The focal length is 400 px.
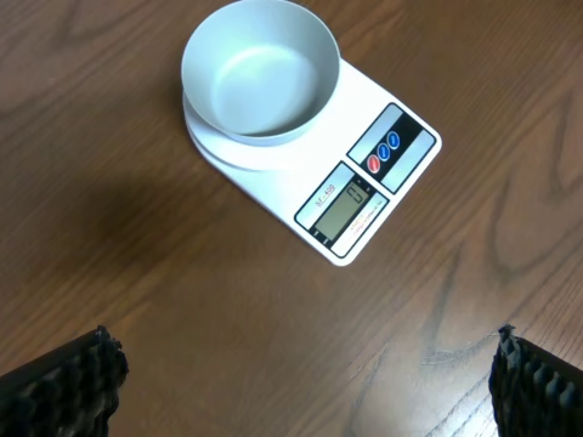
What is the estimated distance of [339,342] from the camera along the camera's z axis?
1.088ft

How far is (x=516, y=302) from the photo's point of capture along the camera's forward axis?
1.089 ft

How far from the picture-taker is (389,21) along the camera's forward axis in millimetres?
398

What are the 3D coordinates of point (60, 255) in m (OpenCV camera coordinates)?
(-0.205, 0.033, 0.358)

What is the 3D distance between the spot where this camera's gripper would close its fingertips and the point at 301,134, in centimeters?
24.2

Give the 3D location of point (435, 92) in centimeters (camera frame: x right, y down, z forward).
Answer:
(14.1, -12.3, 37.9)

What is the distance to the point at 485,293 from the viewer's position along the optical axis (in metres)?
0.335

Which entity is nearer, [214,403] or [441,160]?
[214,403]

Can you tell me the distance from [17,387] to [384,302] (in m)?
0.300

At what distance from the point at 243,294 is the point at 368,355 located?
0.387 ft

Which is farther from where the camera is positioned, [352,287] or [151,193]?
[151,193]

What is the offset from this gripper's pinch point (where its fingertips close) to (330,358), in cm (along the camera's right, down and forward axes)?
(3.0, 8.4, 23.4)

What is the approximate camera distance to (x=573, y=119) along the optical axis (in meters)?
0.367

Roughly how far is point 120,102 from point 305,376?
0.308 metres

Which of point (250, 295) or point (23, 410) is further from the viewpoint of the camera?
point (250, 295)

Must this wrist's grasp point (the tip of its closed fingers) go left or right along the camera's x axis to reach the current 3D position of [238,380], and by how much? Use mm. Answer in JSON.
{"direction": "left", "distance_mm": 47}

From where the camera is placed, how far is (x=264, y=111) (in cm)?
34.5

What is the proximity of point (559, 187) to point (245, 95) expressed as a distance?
0.982 ft

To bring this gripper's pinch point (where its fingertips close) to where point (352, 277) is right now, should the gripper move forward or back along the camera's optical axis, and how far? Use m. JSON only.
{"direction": "forward", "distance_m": 0.248}

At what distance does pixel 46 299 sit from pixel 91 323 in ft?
0.153

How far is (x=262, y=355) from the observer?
33.2cm

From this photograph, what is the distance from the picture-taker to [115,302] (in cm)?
34.7

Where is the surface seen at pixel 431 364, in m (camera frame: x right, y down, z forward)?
(0.118, 0.123, 0.324)

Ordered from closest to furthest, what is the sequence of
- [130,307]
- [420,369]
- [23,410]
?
[23,410]
[420,369]
[130,307]

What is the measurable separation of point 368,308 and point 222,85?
0.758 feet

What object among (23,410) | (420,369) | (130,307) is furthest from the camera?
(130,307)

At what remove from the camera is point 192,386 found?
32.9cm
